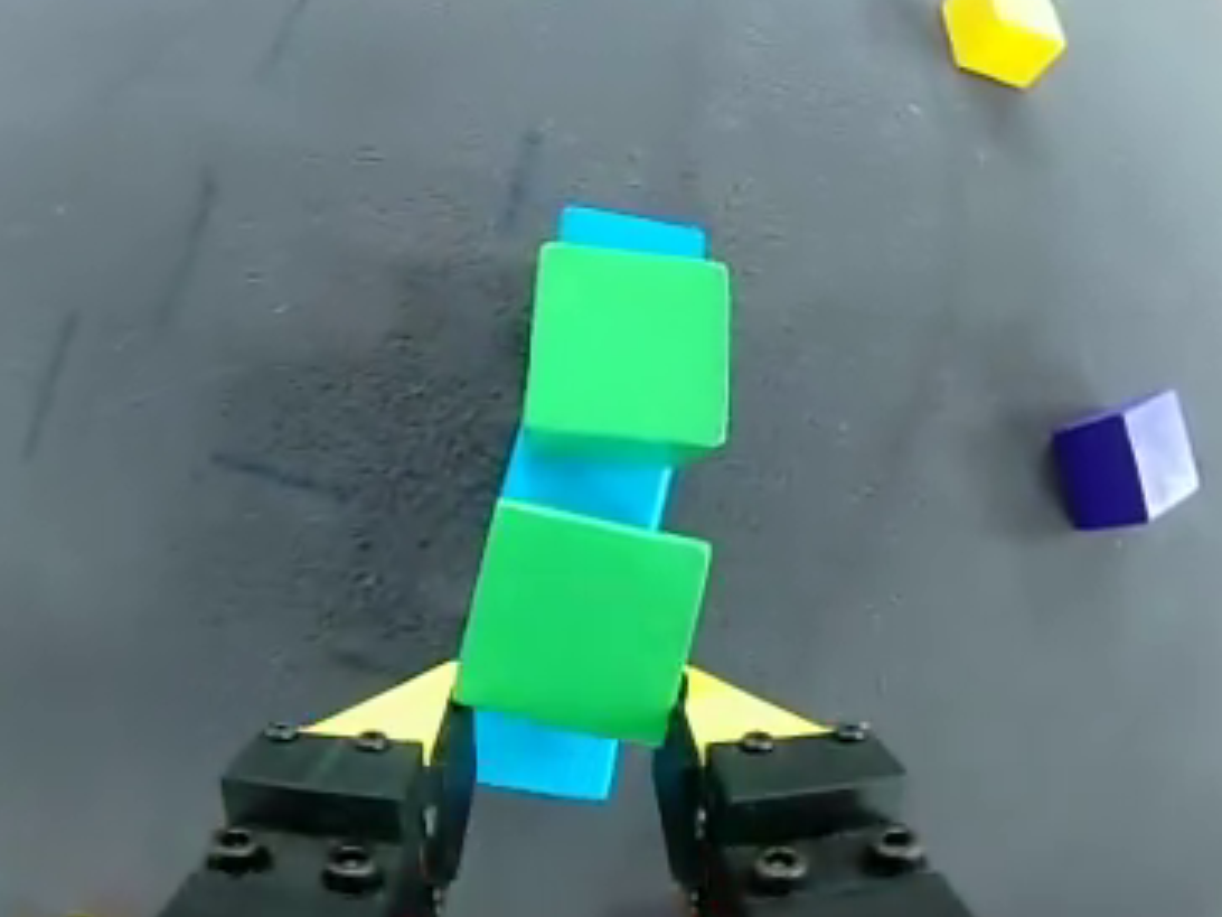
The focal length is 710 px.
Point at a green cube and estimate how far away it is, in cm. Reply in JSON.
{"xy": [585, 606], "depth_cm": 9.2}
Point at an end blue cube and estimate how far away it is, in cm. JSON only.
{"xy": [1122, 465], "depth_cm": 14.2}
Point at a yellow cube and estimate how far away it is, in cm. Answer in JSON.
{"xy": [1005, 28], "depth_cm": 17.0}
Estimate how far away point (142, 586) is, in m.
0.149
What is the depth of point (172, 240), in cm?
16.9
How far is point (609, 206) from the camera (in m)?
0.176
